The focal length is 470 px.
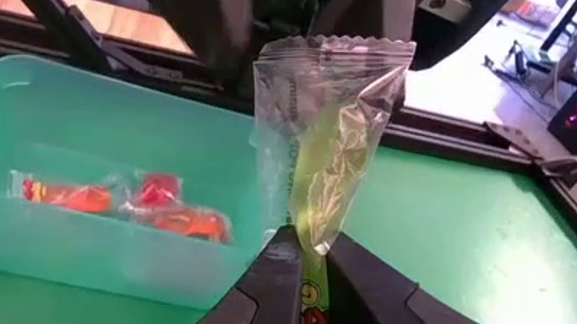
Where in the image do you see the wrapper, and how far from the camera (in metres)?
(310, 252), 0.095 metres

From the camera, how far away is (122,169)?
34.1 cm

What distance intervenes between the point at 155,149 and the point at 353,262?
10.99 inches

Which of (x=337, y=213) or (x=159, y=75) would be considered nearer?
(x=337, y=213)

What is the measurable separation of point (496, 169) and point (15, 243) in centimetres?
50.1

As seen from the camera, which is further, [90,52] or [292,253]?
[90,52]

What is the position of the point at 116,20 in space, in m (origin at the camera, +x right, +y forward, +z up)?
(-0.191, 0.520, 0.156)

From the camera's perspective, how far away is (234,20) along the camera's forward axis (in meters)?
0.101

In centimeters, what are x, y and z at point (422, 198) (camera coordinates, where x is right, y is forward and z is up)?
(12.8, 45.5, -3.6)

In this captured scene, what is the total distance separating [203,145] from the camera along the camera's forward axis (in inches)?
13.46

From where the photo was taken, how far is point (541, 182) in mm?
556

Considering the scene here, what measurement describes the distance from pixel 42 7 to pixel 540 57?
3.933m

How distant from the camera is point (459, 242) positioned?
1.381ft

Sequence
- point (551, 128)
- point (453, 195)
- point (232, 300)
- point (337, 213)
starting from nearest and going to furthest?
point (232, 300)
point (337, 213)
point (453, 195)
point (551, 128)

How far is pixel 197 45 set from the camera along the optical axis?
0.110 m

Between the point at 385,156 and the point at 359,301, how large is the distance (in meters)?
0.427

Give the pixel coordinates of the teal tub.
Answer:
[31, 242]

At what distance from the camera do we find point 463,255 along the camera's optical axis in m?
0.409

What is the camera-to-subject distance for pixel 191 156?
1.137 feet
